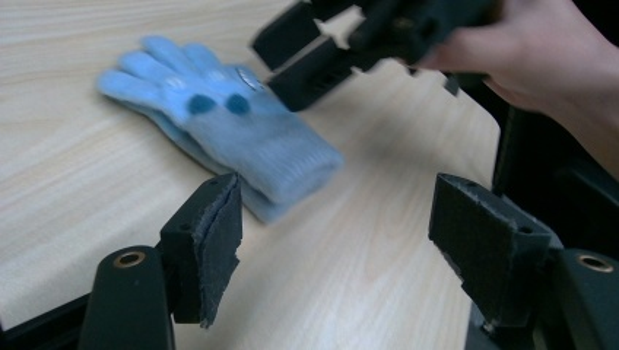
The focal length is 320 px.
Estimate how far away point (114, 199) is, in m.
0.140
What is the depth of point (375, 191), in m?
0.225
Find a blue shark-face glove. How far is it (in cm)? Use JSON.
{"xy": [203, 98], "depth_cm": 16.5}
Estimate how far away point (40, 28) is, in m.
0.174
